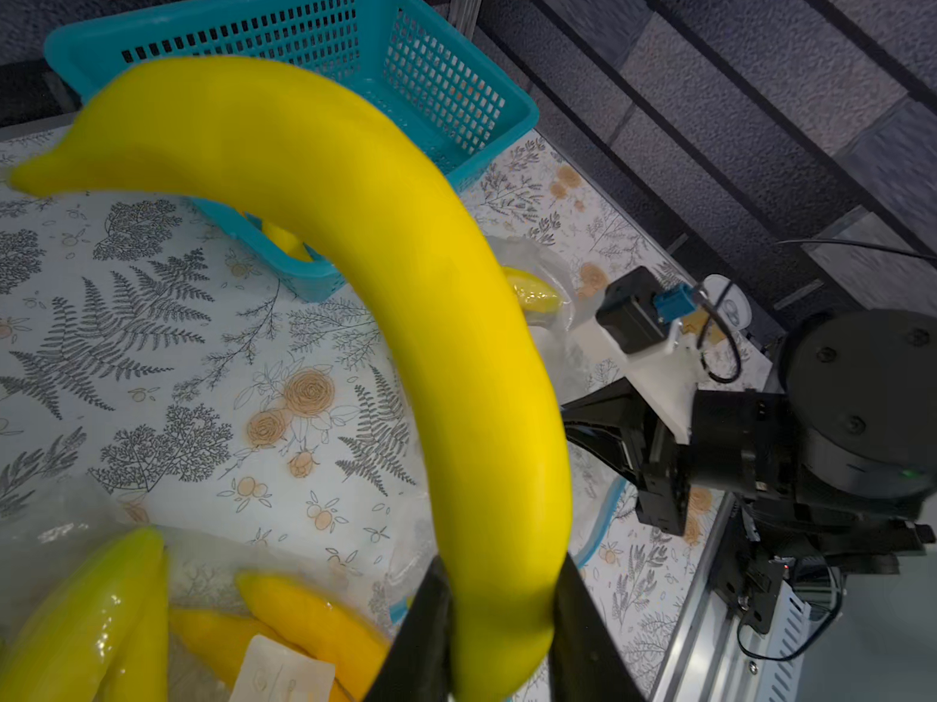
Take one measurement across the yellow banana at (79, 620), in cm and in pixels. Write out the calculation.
True span: about 4.3 cm
Opposite edges: (44, 601), (120, 643)
Span in pixels = sqrt((120 - 44)^2 + (643 - 601)^2) = 87 px
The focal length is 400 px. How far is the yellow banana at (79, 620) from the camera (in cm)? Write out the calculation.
Depth = focal length * true span / span in pixels = 400 * 4.3 / 87 = 19.8 cm
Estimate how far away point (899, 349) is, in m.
0.150
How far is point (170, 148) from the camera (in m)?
0.071
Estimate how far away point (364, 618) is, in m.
0.293
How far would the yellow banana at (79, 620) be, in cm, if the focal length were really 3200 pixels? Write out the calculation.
Depth = focal length * true span / span in pixels = 3200 * 4.3 / 87 = 158.2 cm
